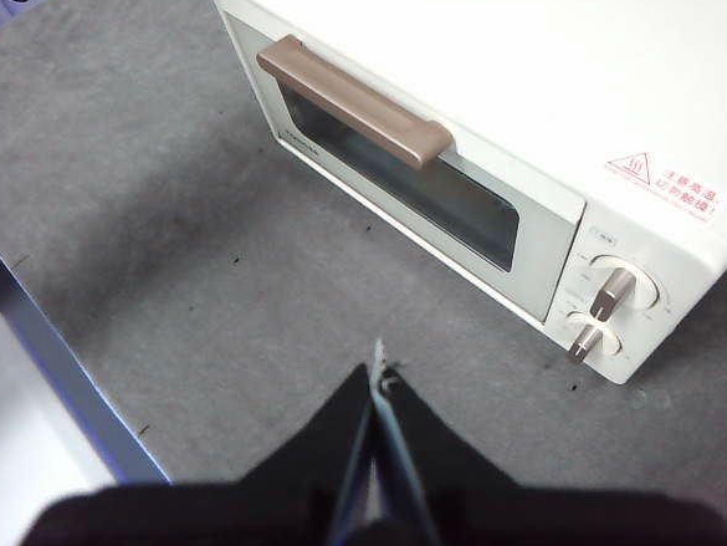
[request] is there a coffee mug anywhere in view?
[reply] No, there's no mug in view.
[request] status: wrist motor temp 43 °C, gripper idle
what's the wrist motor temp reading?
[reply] 43 °C
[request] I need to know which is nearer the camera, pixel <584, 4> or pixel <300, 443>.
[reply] Pixel <300, 443>
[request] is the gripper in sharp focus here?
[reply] No, the gripper at the bottom edge is quite blurry.
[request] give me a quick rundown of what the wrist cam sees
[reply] A white toaster oven with a brown door handle and two control knobs sits on a dark grey surface. Its door is closed, and there's a red warning label on top near the knobs. Blurry dark gripper fingers show at the bottom, and a blue-edged pale object is at the lower left.
